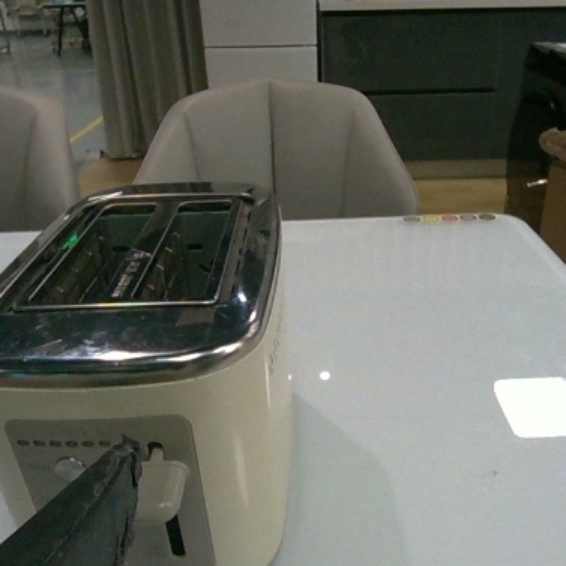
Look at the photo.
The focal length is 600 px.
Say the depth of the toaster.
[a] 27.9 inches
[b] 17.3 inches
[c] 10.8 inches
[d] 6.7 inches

c

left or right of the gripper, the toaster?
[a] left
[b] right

a

